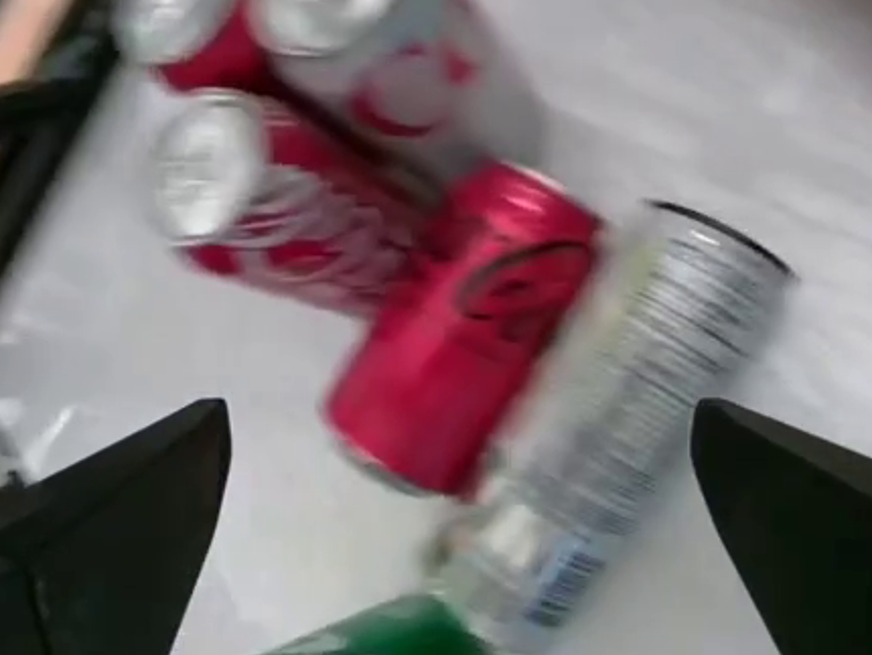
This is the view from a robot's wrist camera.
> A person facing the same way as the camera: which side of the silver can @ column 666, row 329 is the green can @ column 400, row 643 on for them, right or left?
left
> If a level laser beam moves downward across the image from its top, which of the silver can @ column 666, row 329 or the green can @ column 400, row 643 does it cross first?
the silver can
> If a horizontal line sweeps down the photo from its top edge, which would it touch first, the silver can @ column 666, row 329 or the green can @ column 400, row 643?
the silver can
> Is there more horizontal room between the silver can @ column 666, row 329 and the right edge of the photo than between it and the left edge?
no
